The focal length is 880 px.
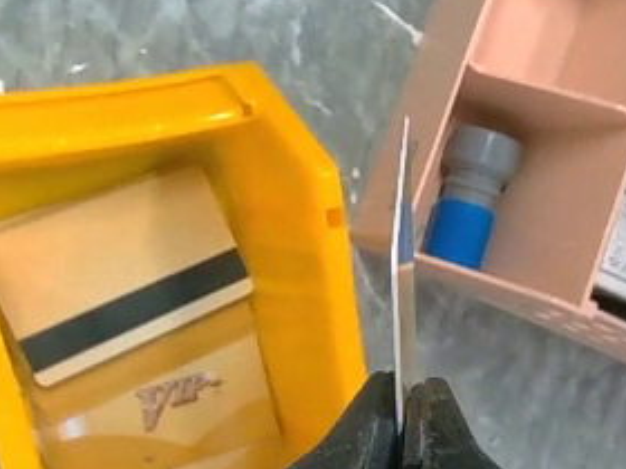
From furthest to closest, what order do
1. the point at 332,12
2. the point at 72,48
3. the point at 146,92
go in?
the point at 332,12 → the point at 72,48 → the point at 146,92

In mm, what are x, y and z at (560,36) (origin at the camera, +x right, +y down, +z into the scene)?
(114, -92, 400)

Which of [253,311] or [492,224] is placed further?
[492,224]

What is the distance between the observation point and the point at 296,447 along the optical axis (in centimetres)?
35.5

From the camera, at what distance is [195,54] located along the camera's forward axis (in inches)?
13.91

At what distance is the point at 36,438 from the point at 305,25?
0.627ft

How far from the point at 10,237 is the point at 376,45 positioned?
0.562 feet

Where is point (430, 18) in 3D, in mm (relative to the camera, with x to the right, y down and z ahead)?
(53, -97, 399)

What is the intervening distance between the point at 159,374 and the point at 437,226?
132mm

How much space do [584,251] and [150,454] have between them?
0.186 meters

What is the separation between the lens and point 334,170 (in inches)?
11.59

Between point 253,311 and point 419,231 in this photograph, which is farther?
point 419,231

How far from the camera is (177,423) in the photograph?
0.343 metres

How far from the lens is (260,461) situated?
35.5cm

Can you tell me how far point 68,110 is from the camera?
297 millimetres

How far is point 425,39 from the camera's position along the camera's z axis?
1.291 feet

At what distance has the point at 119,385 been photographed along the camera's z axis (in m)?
0.332

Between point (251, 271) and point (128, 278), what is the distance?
46 millimetres

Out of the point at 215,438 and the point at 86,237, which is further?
the point at 215,438

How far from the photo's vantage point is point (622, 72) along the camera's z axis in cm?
36.5

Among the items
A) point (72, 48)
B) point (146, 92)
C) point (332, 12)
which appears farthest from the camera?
point (332, 12)

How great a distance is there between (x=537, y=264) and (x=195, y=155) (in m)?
0.145

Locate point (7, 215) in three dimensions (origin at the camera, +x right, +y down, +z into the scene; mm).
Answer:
(-102, -6, 316)
